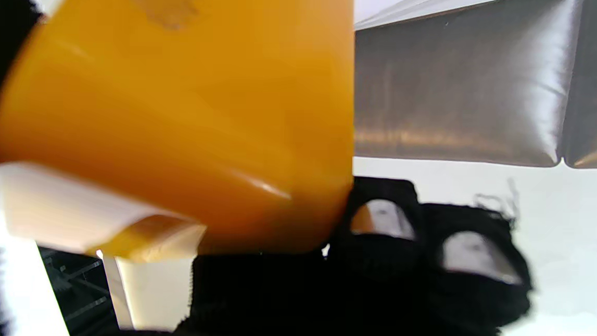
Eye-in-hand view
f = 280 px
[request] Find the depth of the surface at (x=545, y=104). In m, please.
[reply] 0.326 m
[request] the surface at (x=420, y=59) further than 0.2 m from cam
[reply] Yes
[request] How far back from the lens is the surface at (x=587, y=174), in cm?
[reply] 32.3 cm
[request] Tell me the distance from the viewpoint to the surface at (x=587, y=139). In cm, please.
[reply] 31.6 cm
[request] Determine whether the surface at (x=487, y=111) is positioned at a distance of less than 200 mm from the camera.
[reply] No
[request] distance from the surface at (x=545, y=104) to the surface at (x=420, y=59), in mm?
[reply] 150 mm
